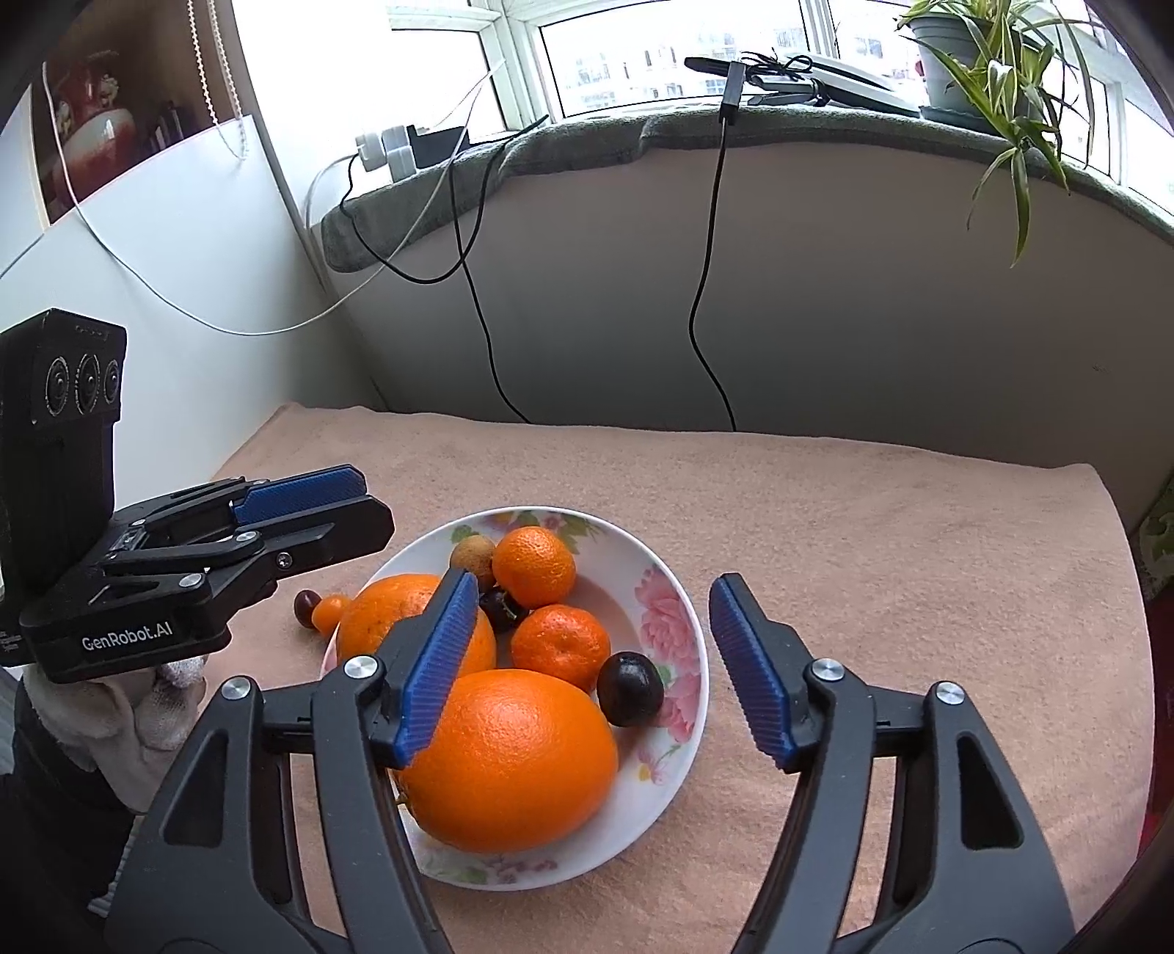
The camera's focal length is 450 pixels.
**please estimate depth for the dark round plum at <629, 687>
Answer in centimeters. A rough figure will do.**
Maybe 14 cm.

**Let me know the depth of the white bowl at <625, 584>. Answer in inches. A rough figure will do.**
Close to 8 in.

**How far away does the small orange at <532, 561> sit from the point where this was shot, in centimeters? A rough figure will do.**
Approximately 18 cm.

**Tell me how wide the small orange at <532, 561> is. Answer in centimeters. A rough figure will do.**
About 4 cm, judging by the image.

